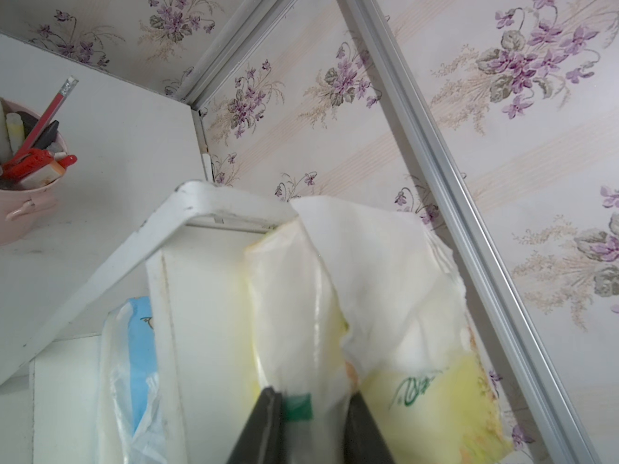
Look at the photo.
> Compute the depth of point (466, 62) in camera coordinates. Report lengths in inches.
The camera is 14.6in from point (466, 62).
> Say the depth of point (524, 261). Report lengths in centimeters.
Maybe 33.5cm.
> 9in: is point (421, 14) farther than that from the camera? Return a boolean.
True
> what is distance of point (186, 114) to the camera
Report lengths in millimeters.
Roughly 625mm.
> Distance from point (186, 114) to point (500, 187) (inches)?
Around 22.2in, point to point.
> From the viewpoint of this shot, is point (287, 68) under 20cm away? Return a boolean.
False
